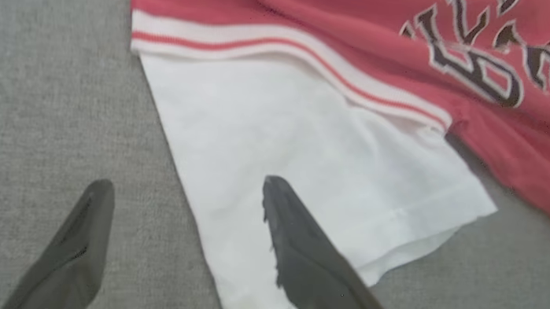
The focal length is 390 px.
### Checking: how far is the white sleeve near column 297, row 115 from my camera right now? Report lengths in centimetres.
Its depth is about 17.6 centimetres.

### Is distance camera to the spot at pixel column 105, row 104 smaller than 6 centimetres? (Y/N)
N

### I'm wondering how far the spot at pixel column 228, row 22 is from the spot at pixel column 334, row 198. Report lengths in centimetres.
Best guess: 8.9 centimetres.

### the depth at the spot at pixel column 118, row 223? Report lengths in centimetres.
12.9 centimetres.

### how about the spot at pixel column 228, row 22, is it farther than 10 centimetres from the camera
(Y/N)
Y

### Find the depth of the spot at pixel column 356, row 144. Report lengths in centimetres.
It's roughly 18.6 centimetres from the lens.

